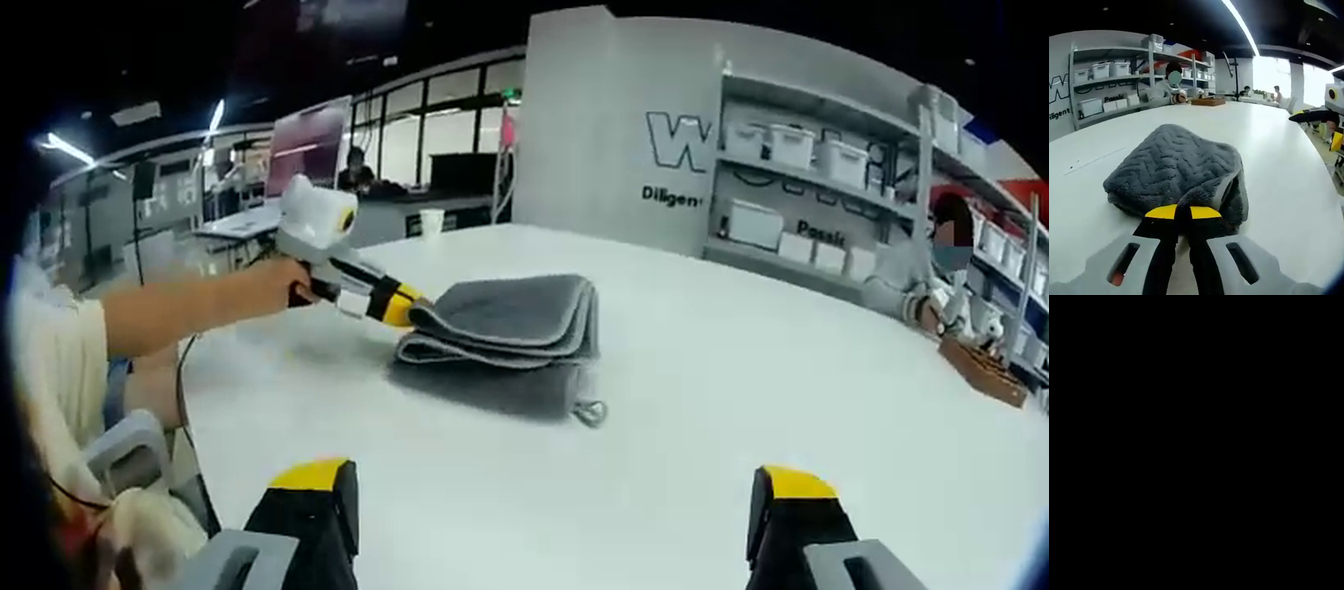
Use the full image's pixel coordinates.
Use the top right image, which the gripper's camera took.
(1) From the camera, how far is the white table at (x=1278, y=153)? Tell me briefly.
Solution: About 31.0 cm from the camera.
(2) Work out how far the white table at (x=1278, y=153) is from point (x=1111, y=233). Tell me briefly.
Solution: 39.8 cm or so.
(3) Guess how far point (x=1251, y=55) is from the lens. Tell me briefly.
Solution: Depth: 418.3 cm.
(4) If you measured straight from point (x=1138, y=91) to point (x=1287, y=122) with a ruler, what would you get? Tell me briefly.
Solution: Somewhere around 290.9 cm.
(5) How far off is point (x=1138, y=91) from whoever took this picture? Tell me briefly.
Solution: Roughly 257.2 cm from the viewpoint.
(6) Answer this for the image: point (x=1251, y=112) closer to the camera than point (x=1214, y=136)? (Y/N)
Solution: N
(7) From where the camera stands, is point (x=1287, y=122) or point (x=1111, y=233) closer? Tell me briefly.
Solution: Point (x=1111, y=233) is the nearer one.
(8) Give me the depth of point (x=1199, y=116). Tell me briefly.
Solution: It's about 70.5 cm away.
